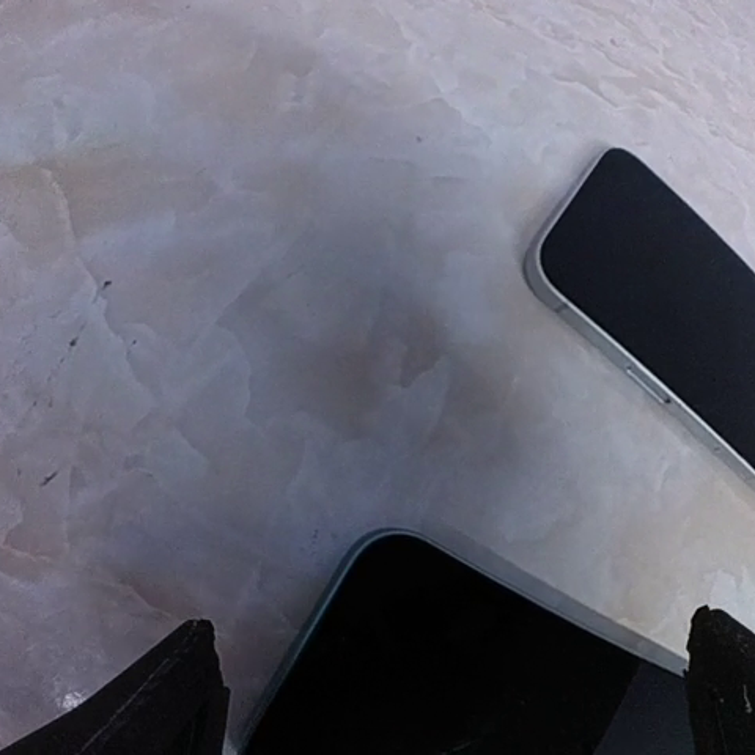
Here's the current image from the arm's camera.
| the phone at [628, 263] left-right offset | 5.4 cm right |
| the phone at [628, 263] vertical misalignment, end effector frame | 4.8 cm up |
| end effector to the phone at [628, 263] axial | 9.5 cm |
